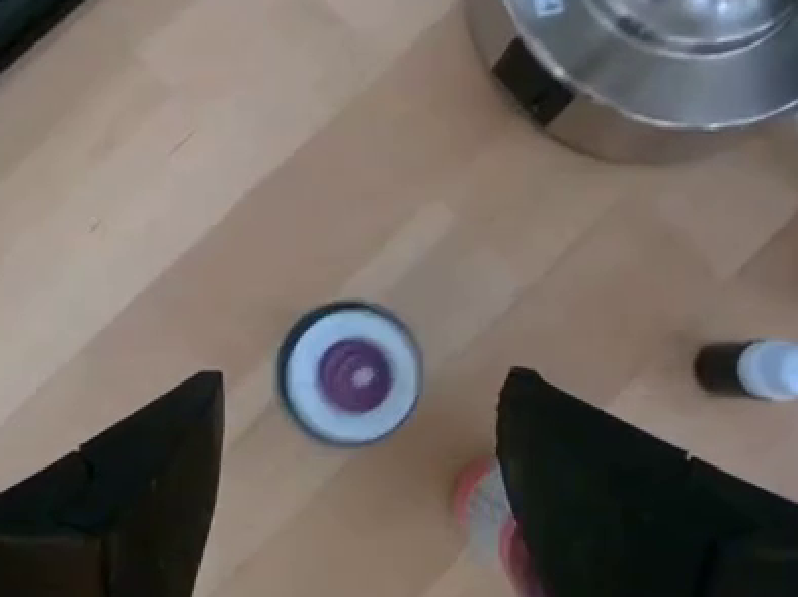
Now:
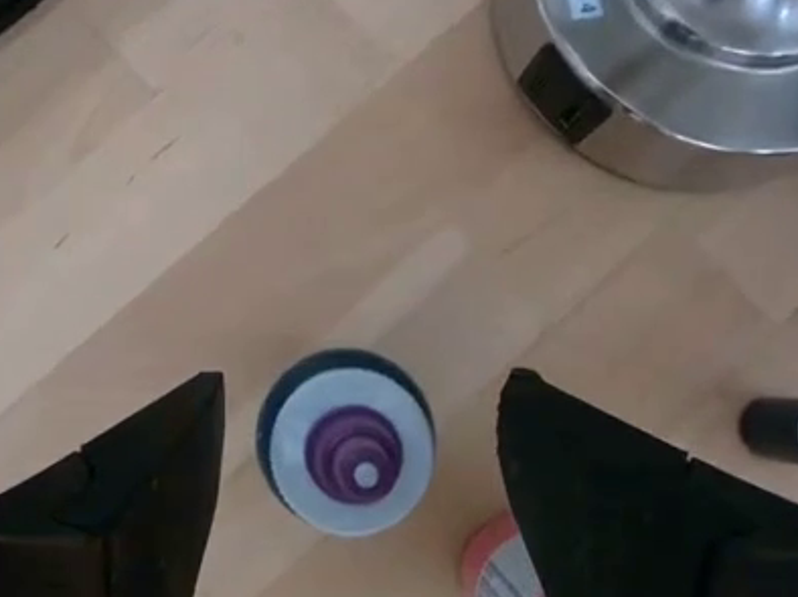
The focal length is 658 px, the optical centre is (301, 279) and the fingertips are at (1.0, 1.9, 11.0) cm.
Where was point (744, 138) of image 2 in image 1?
[693, 115]
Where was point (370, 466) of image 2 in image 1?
[365, 370]
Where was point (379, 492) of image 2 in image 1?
[374, 399]
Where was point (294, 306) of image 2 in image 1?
[303, 273]
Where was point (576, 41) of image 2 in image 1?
[541, 36]
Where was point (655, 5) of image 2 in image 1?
[609, 2]
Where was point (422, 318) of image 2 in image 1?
[416, 281]
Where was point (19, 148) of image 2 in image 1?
[53, 146]
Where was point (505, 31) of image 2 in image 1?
[479, 26]
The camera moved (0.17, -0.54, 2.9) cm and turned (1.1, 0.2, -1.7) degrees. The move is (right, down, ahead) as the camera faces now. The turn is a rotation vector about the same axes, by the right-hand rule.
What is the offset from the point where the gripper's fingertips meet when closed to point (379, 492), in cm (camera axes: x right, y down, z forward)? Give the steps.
Same point in image 1: (374, 399)
Lens distortion: small
Corrected for the turn = (374, 399) rotated by (-1.1, -0.2, 1.7) degrees = (368, 414)
Parallax in y = 414 − 492 = -78 px
Pixels from centre = 414 − 279 = 135 px
Depth = (focal length × move down − pixels from centre × move ahead) / parallax = (658 × (-0.54) − 135 × 2.9) / (-78) = (-355.32 − 391.5) / (-78) = -746.82 / (-78) = 9.6 cm
Right of the camera = (x − centre x) × depth / focal length = (379 − 301) × 9.6 / 658 = 1.1 cm
Down from the camera = (y − centre y) × depth / focal length = (492 − 279) × 9.6 / 658 = 3.1 cm
From the fingertips = (right, down, depth) − fingertips = (1.1, 3.1, 9.6) − (1.0, 1.9, 11.0) = (0.1, 1.2, -1.4) cm
Is that point where the fingertips would close? yes
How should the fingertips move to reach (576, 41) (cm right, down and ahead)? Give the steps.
Same point in image 1: (541, 36)
Lens distortion: small
Corrected for the turn = (541, 36) rotated by (-1.1, -0.2, 1.7) degrees = (544, 58)
Parallax in x = 544 − 576 = -32 px
Pixels from centre = 544 − 301 = 243 px
Depth = (focal length × move right − pixels from centre × move ahead) / parallax = (658 × 0.17 − 243 × 2.9) / (-32) = (111.86 − 704.7) / (-32) = -592.84 / (-32) = 18.5 cm
Right of the camera = (x − centre x) × depth / focal length = (576 − 301) × 18.5 / 658 = 7.7 cm
Down from the camera = (y − centre y) × depth / focal length = (41 − 279) × 18.5 / 658 = -6.7 cm
From the fingertips = (right, down, depth) − fingertips = (7.7, -6.7, 18.5) − (1.0, 1.9, 11.0) = (6.7, -8.6, 7.5) cm
Is that point where the fingertips would close? no
